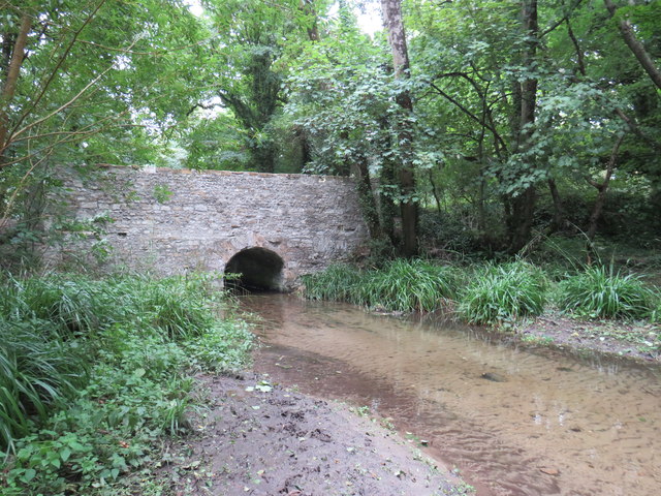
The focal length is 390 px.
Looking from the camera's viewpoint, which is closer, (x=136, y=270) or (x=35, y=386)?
(x=35, y=386)

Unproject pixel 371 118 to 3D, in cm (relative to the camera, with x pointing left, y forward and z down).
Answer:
(-77, 745, -246)

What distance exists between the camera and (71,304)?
121 inches

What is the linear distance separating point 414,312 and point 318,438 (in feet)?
14.9

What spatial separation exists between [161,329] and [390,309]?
4.18m

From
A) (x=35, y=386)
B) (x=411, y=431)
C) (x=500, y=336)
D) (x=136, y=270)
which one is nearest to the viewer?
(x=35, y=386)

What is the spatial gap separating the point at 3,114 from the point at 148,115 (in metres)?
0.99

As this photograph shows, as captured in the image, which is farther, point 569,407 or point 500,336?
point 500,336

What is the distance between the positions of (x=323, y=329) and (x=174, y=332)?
2.37m

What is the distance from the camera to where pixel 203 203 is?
7816 millimetres

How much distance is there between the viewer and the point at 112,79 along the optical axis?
305 centimetres

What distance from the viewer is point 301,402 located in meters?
2.79

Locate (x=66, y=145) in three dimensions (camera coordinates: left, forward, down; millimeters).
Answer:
(2270, 3383, -884)

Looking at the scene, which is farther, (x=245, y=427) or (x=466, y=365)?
(x=466, y=365)

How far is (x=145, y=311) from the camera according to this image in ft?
12.1

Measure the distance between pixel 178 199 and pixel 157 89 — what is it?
15.8 ft

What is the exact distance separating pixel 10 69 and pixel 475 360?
4.63m

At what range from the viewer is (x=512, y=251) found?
26.7 feet

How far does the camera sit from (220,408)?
248cm

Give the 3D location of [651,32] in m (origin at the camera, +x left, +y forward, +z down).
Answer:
(-4.50, 5.52, -3.02)

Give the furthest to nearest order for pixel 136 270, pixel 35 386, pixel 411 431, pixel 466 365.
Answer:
pixel 136 270 > pixel 466 365 > pixel 411 431 > pixel 35 386

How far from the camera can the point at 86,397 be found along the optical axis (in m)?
2.17

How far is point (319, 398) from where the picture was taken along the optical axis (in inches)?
120
